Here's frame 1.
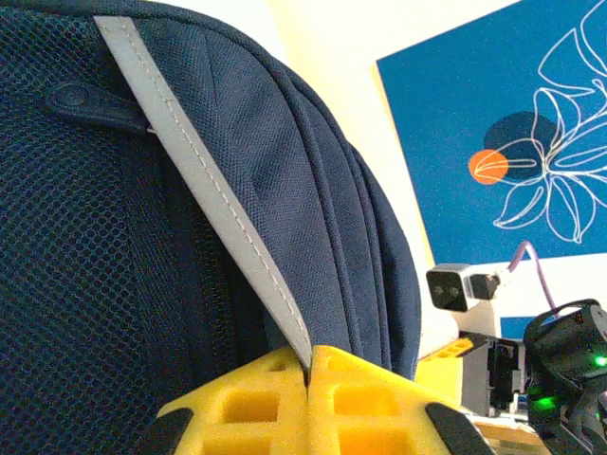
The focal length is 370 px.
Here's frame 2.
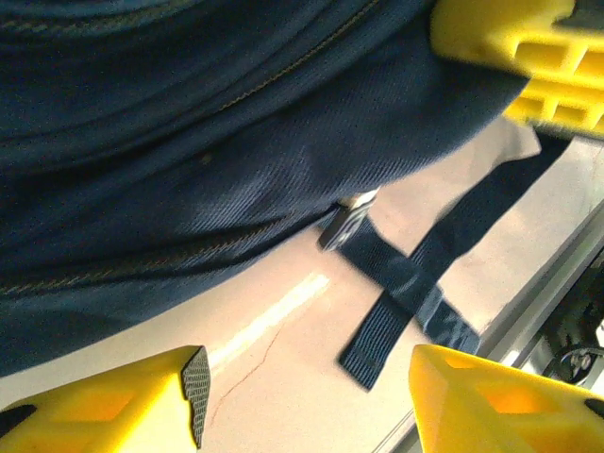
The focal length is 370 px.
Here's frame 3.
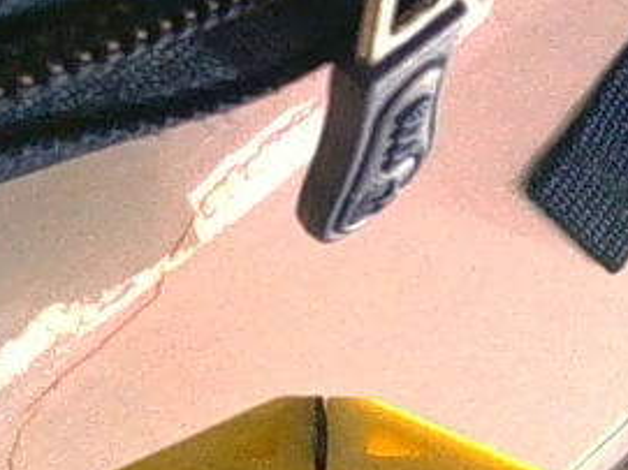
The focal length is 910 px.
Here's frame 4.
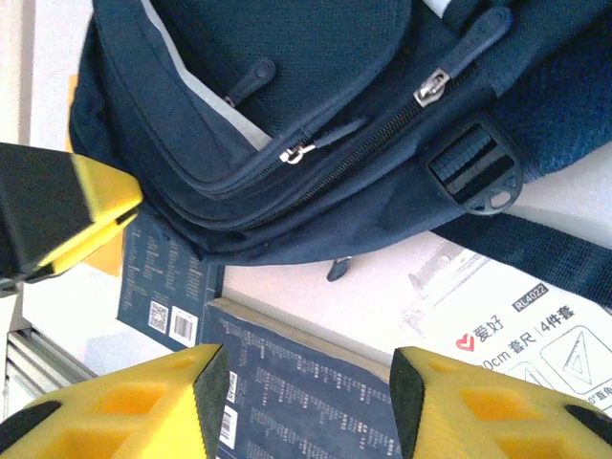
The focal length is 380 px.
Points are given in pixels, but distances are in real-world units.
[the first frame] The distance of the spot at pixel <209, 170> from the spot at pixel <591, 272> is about 75.1 centimeters.
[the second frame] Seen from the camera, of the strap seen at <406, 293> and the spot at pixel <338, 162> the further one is the strap seen at <406, 293>.
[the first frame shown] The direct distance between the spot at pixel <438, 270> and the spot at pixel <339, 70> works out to 45.2 centimeters.
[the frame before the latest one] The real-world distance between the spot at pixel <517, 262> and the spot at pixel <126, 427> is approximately 6.7 centimeters.
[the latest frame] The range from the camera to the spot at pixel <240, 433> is 29.0 centimeters.
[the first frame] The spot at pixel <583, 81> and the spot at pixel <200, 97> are 62.2 centimeters apart.
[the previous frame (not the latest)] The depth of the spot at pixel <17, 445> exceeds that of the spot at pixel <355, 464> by 5.2 centimeters.
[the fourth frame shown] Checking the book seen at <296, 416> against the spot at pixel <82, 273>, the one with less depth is the book seen at <296, 416>.
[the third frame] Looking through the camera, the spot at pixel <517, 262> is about 15.2 centimeters away.
